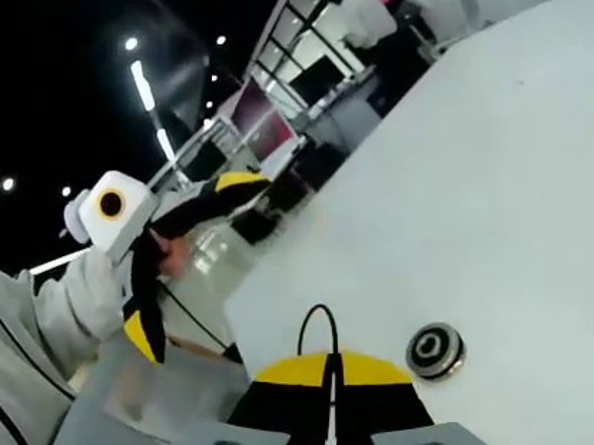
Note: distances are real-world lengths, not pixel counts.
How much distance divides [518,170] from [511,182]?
1.7cm

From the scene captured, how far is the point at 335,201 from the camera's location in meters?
0.618

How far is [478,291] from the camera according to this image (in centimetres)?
20.4

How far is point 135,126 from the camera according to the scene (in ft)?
13.246

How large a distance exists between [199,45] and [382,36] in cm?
161.4

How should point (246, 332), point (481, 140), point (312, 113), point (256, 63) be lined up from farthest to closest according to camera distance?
point (256, 63) > point (312, 113) > point (246, 332) > point (481, 140)

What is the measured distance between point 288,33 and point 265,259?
468.5cm

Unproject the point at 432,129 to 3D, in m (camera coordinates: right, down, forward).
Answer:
(0.248, -0.170, 0.495)

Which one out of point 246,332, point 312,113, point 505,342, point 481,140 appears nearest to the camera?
point 505,342

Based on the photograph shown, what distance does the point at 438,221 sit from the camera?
307 millimetres

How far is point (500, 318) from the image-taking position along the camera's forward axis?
0.561 feet

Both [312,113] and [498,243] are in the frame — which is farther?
[312,113]

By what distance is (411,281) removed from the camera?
277 mm

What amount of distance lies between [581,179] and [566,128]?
0.093 meters

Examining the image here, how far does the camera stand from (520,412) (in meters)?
0.112

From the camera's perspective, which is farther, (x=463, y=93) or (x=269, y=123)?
(x=269, y=123)

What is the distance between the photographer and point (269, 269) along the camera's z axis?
619 millimetres

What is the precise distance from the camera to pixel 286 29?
412.2 centimetres

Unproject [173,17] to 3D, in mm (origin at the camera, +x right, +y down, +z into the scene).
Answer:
(-307, -471, 550)

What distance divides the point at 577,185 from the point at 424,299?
0.574 feet

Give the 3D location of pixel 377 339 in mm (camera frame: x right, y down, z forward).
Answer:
(71, 109, 256)

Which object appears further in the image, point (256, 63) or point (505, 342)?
point (256, 63)

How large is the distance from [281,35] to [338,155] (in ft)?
9.926
